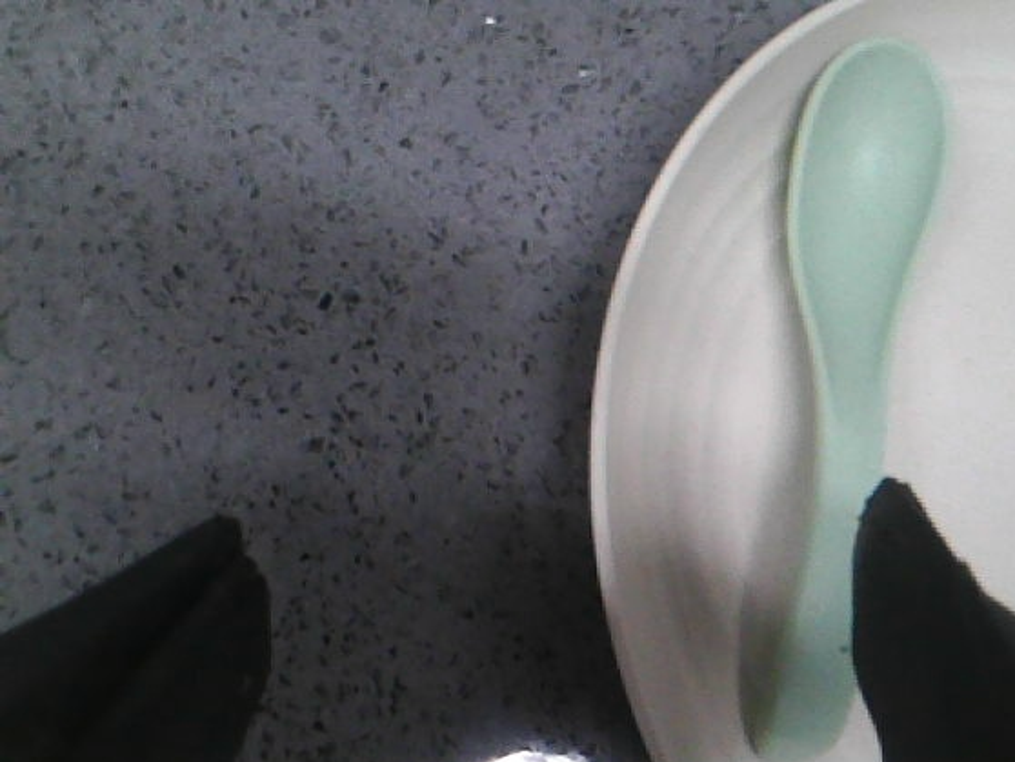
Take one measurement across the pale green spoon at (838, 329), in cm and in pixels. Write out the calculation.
Actual size ≈ 14.9 cm
Edge pixels: (767, 755), (887, 41)
Size in the image = √((887 − 767)² + (755 − 41)²) = 724 px
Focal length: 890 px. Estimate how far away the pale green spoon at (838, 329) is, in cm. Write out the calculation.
Depth = focal length × actual size ÷ size in the image = 890 × 14.9 ÷ 724 = 18.3 cm
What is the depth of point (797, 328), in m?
0.196
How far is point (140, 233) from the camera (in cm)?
17.5
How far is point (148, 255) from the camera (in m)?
0.174
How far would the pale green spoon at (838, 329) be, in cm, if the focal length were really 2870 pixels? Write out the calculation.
Depth = focal length × actual size ÷ size in the image = 2870 × 14.9 ÷ 724 = 59.1 cm
